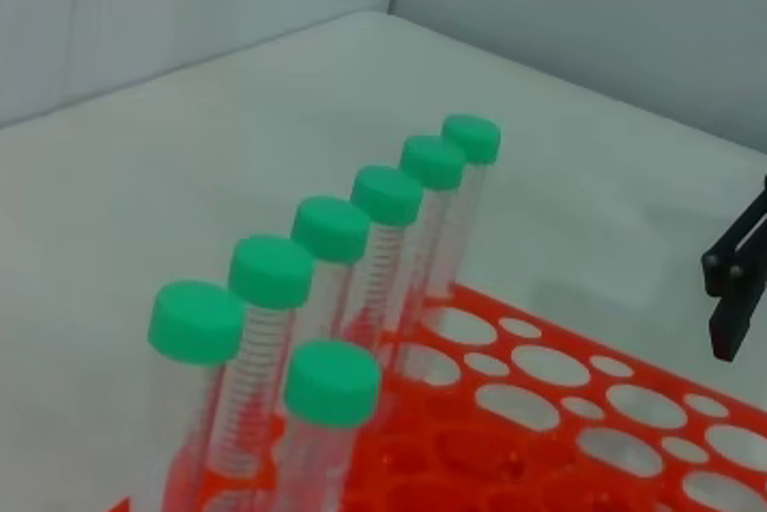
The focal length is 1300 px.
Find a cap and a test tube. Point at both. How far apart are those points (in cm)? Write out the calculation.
Cap: at (200, 319), depth ≈ 29.5 cm
Test tube: at (334, 375), depth ≈ 29.1 cm
Difference in the image plane ≈ 3.3 cm
Depth difference = 29.5 − 29.1 = 0.4 cm
Straight-line distance = √(difference in the image plane² + depth difference²) = √(3.3² + 0.4²) = 3.3 cm
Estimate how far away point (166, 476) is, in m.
0.319
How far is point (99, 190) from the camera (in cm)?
59.7
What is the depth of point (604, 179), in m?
0.780
